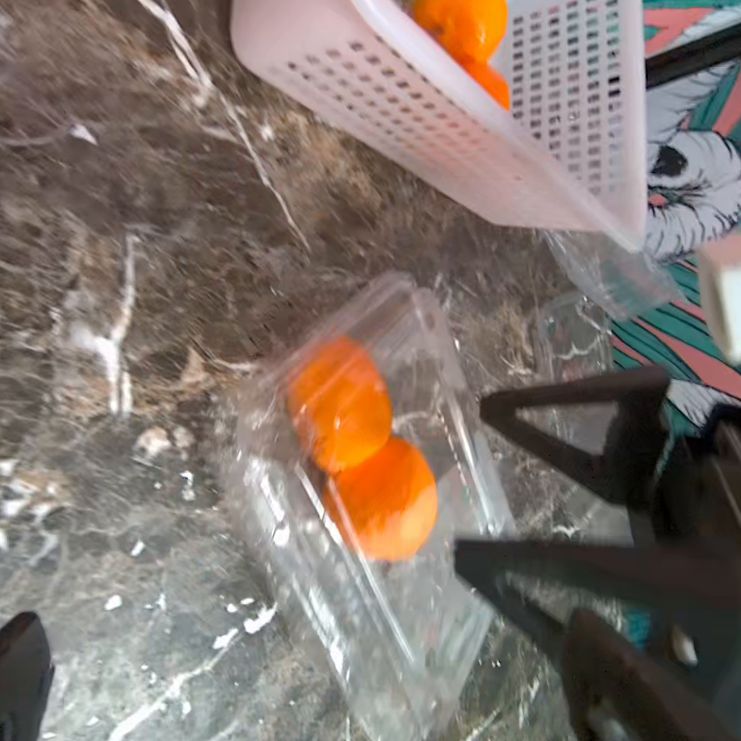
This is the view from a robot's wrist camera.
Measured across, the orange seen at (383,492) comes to 53 mm.
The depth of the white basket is 261 mm.
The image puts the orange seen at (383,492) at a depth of 253 mm.
